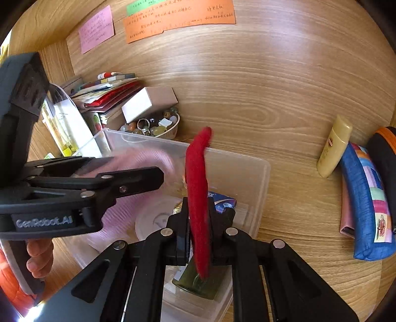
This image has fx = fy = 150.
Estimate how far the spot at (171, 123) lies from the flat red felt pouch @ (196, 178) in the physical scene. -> 188mm
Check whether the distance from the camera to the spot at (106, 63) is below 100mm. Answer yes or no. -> no
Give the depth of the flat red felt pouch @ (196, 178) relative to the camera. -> 69mm
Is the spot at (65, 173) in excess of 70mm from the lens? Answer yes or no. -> yes
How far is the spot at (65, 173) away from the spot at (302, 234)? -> 270mm
